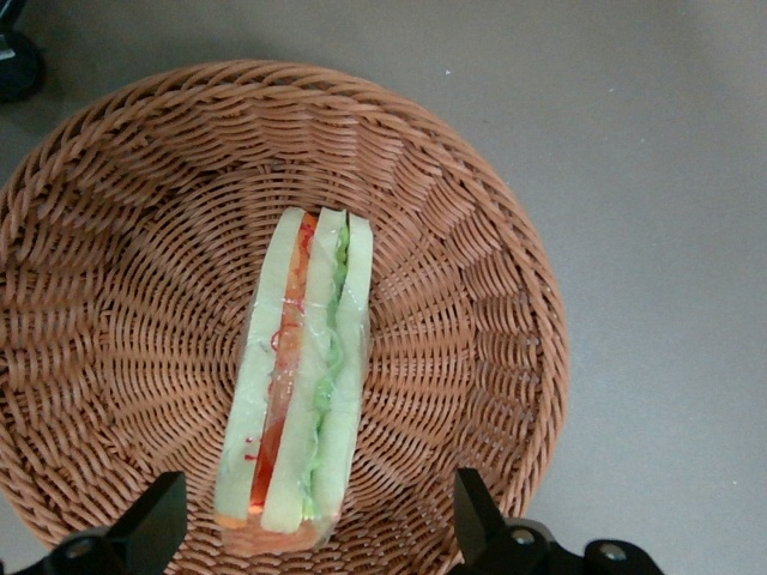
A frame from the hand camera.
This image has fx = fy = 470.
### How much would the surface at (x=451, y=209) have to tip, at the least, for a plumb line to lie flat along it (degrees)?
~28 degrees.

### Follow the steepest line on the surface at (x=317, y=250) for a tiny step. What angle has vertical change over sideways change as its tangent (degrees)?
~48 degrees.

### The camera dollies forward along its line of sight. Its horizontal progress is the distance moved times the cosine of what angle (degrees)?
~81 degrees.

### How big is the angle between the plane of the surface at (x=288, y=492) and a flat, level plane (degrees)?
~25 degrees.

